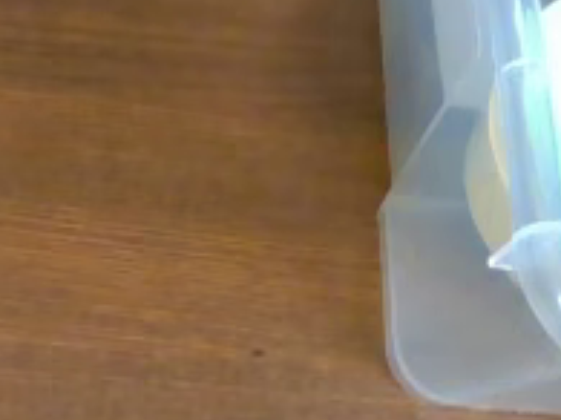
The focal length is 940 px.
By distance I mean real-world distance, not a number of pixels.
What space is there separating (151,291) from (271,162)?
0.230 ft

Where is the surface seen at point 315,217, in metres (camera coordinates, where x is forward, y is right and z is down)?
(0.355, 0.011, 0.002)

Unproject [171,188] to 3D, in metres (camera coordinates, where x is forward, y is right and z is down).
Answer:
(0.344, -0.041, -0.008)

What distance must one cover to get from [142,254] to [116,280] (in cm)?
1.3

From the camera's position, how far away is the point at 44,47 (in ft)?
1.152

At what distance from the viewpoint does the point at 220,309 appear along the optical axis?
332 millimetres

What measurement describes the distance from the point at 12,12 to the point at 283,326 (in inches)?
6.26

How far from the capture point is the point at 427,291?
33.8 centimetres

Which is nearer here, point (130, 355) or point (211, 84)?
point (130, 355)

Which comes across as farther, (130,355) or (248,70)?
(248,70)

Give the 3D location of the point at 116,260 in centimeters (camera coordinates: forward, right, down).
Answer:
(32.9, -5.9, 1.8)

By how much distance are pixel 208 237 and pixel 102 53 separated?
0.276 feet

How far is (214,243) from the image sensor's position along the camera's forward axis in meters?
0.341

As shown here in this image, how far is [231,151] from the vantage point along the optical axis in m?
0.356

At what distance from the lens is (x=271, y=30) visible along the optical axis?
1.248 feet

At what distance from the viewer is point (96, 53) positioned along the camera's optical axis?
356 millimetres

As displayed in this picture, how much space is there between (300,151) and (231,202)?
36 mm

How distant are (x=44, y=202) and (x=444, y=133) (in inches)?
5.50

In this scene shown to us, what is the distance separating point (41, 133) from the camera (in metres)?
0.338

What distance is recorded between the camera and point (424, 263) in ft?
1.109
